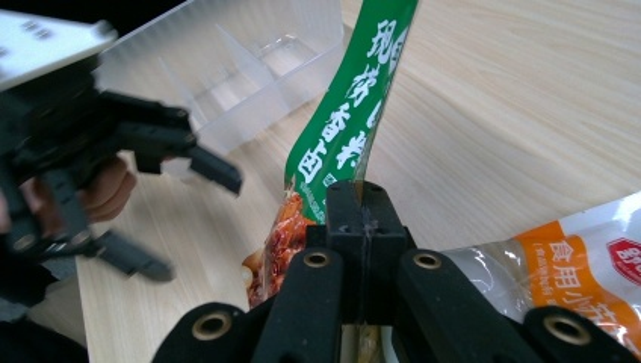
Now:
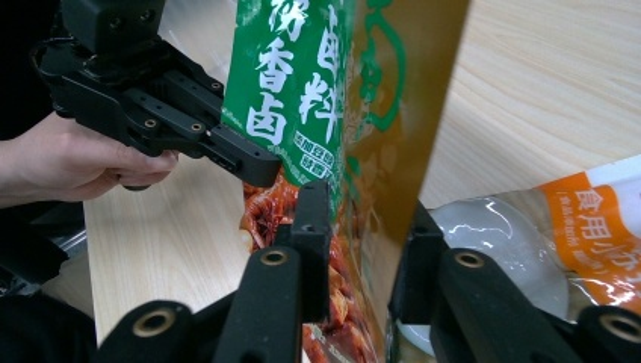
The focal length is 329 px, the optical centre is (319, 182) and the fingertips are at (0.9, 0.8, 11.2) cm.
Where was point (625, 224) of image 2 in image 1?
[593, 275]
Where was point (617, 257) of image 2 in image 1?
[585, 311]
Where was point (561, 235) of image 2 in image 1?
[537, 284]
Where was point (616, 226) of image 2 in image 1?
[585, 276]
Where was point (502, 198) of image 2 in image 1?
[484, 250]
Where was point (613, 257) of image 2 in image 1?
[581, 311]
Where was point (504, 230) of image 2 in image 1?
[485, 281]
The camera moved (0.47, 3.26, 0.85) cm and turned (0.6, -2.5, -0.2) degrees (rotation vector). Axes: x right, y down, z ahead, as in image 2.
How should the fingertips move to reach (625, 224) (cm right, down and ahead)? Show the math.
In image 1: (593, 275)
Lens distortion: small
Corrected for the turn = (593, 275) rotated by (-0.6, 2.5, 0.2) degrees = (619, 283)
Shift in y = 283 - 224 = 59 px
Pixels from centre = 283 - 182 = 101 px
Depth = (focal length * move down - pixels from centre * move ahead) / shift = (329 * 3.26 - 101 * 0.85) / 59 = (1072.54 - 85.85) / 59 = 986.69 / 59 = 16.7 cm
Right of the camera: about 15.7 cm
Down from the camera: about 2.2 cm
Offset = (right, down, depth) - fingertips = (15.7, 2.2, 16.7) - (0.9, 0.8, 11.2) = (14.8, 1.4, 5.5) cm
Between the fingers? no
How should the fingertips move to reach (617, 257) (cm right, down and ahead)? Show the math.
In image 1: (585, 311)
Lens distortion: small
Corrected for the turn = (585, 311) rotated by (-0.6, 2.5, 0.2) degrees = (610, 321)
Shift in y = 321 - 257 = 64 px
Pixels from centre = 321 - 182 = 139 px
Depth = (focal length * move down - pixels from centre * move ahead) / shift = (329 * 3.26 - 139 * 0.85) / 64 = (1072.54 - 118.15) / 64 = 954.39 / 64 = 14.9 cm
Right of the camera = (x - centre x) * depth / focal length = (617 - 319) * 14.9 / 329 = 13.5 cm
Down from the camera = (y - centre y) * depth / focal length = (257 - 182) * 14.9 / 329 = 3.4 cm
Offset = (right, down, depth) - fingertips = (13.5, 3.4, 14.9) - (0.9, 0.8, 11.2) = (12.6, 2.6, 3.7) cm
Between the fingers? no
